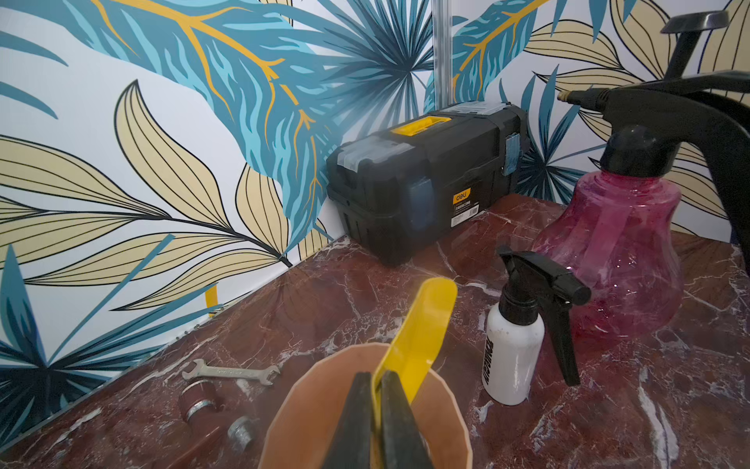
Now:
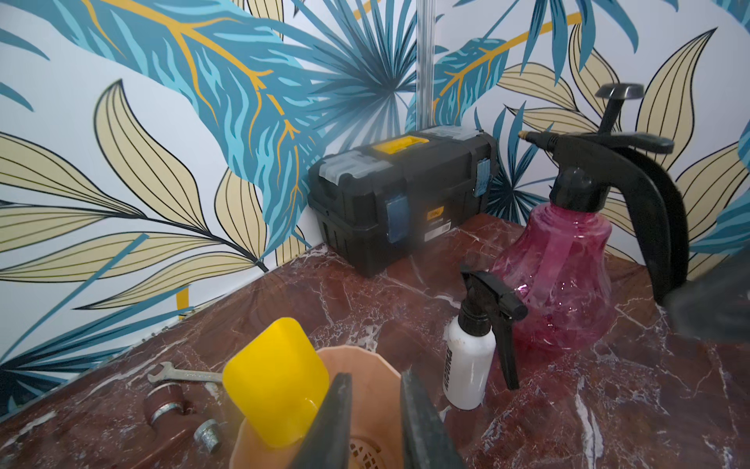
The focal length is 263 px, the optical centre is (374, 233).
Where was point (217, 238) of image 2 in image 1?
[240, 236]
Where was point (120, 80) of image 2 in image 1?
[135, 81]
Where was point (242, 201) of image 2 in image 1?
[262, 197]
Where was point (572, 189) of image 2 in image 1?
[629, 151]
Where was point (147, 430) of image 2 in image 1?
[183, 427]
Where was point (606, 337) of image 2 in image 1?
[672, 322]
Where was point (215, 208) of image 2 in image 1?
[236, 205]
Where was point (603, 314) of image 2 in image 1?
[670, 296]
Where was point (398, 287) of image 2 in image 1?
[425, 275]
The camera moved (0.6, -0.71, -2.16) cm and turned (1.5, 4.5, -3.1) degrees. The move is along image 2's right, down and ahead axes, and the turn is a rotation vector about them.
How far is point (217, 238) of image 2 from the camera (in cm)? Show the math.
Same point in image 1: (240, 236)
Lens distortion: small
Corrected for the turn = (240, 236) rotated by (-1.5, -4.5, 3.1) degrees = (213, 235)
Shift in x = 213 − 217 = -4 px, too small to triangulate
Estimated depth ≈ 48.9 cm
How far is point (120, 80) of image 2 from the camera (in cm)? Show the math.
Same point in image 1: (135, 81)
Lens distortion: small, but non-square pixels can throw off triangulation
Estimated depth ≈ 34.7 cm
